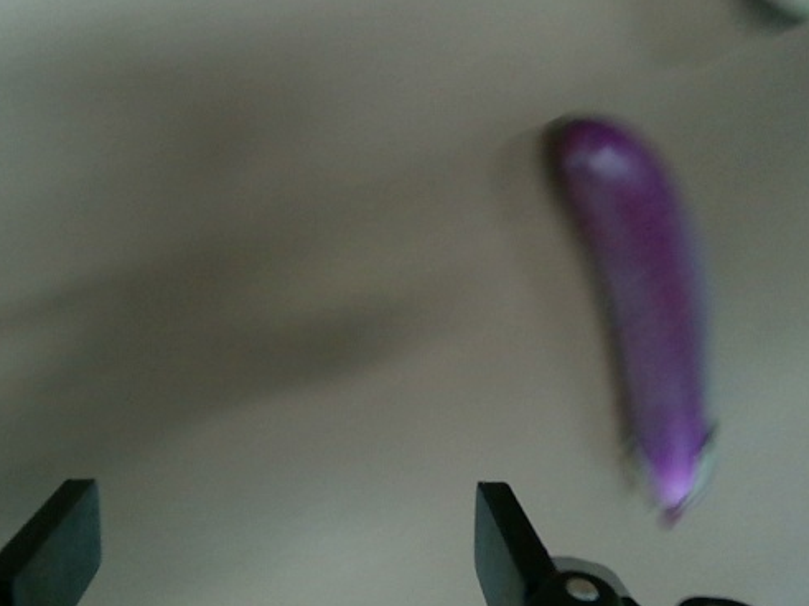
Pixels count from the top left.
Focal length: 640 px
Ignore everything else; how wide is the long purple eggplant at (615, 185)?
0.038m
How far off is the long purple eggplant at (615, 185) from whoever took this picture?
0.238m
